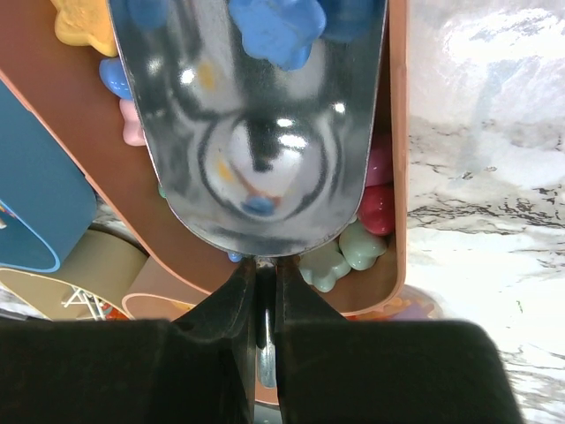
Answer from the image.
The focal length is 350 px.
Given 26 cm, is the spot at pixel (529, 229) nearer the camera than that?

yes

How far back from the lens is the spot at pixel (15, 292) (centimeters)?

The camera is 24.6 cm from the spot at pixel (15, 292).

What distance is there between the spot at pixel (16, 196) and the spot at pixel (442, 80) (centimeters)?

Around 17.3 cm, point to point.

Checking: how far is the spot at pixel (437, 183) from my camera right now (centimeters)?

Close to 13.5 cm.

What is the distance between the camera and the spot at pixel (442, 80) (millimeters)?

105 mm, roughly.

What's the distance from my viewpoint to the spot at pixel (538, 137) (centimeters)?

Roughly 11.1 cm.

